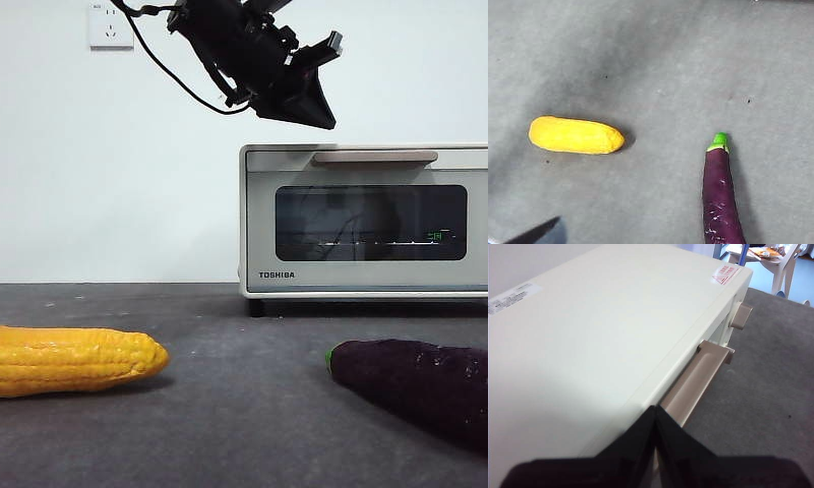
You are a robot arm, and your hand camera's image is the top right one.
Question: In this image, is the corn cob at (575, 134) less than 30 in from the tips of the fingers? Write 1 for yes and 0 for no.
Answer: 1

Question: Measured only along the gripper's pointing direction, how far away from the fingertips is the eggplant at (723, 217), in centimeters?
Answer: Roughly 24.2 cm.

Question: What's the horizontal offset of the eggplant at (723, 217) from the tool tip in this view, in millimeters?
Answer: Right by 12 mm.

